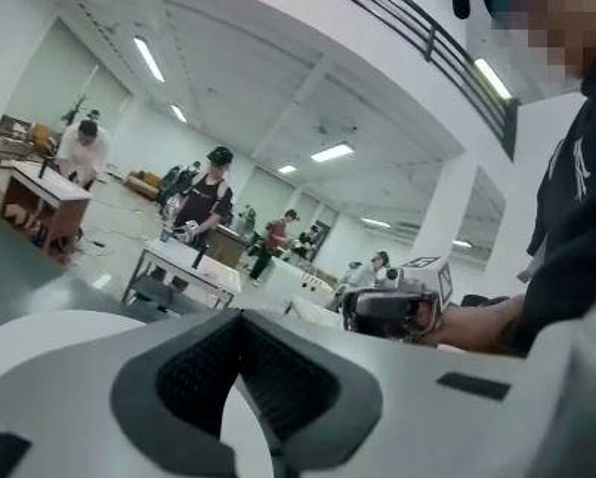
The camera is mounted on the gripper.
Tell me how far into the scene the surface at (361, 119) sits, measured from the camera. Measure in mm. Roughly 2588 mm.
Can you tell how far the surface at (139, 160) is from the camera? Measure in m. Roughly 3.837 m.
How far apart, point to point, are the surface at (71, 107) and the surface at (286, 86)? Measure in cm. Roughly 434.2 cm.
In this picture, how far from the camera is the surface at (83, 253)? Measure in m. Roughly 1.668 m.
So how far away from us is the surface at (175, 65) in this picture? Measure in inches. Roughly 106.4 in.
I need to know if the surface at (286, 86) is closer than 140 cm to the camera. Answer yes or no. No.
